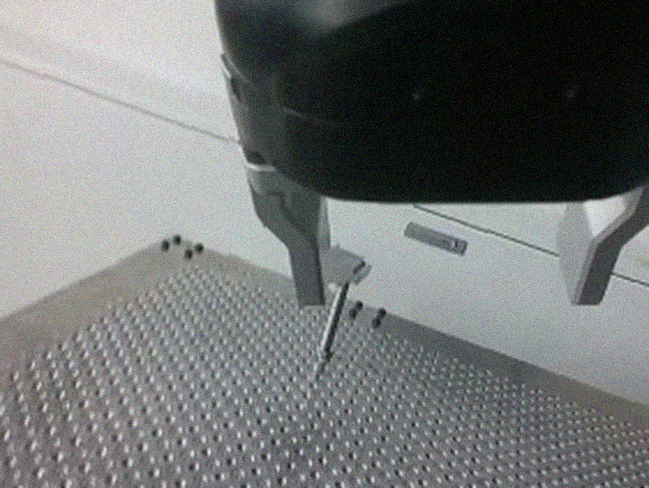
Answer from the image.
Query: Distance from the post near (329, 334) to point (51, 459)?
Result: 1.0 feet
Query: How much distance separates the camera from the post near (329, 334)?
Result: 2.3 feet
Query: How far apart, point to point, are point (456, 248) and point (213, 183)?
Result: 1.6 feet
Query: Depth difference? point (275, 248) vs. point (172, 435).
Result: 2.7 feet
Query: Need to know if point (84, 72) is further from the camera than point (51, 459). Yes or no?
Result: yes
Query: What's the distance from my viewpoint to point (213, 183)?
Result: 4.5 feet
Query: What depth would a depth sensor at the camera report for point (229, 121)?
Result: 4.7 feet
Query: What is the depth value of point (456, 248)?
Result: 4.2 feet
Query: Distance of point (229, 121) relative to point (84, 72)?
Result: 1.0 feet
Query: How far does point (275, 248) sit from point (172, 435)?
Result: 2.8 feet
